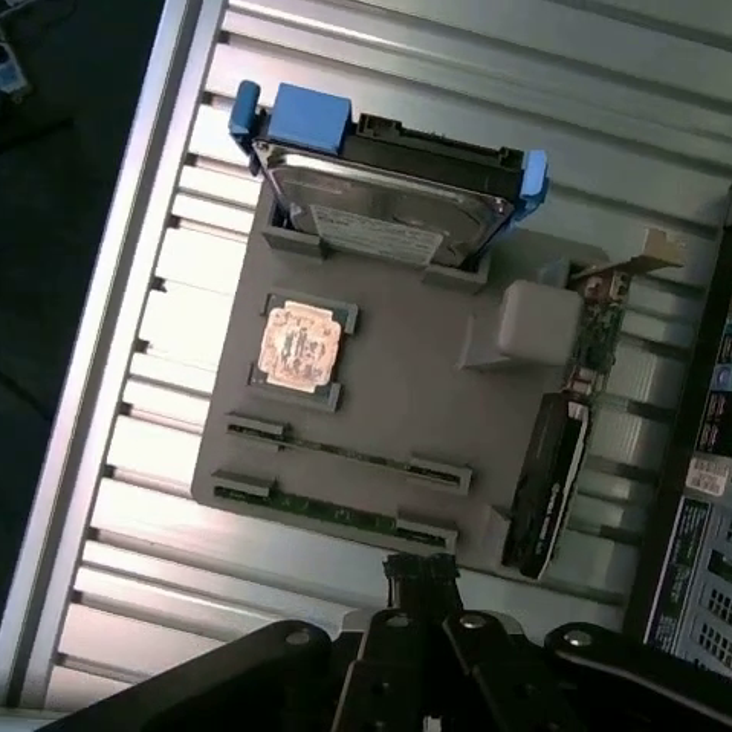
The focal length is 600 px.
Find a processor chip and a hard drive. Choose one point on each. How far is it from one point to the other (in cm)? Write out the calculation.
Processor chip: at (301, 333), depth ≈ 35.0 cm
Hard drive: at (387, 190), depth ≈ 22.8 cm
Difference across the image ≈ 6.7 cm
Depth difference = 35.0 − 22.8 = 12.2 cm
Straight-line distance = √(difference across the image² + depth difference²) = √(6.7² + 12.2²) = 13.9 cm
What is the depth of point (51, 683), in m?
0.369
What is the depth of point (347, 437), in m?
0.363
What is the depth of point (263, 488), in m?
0.342
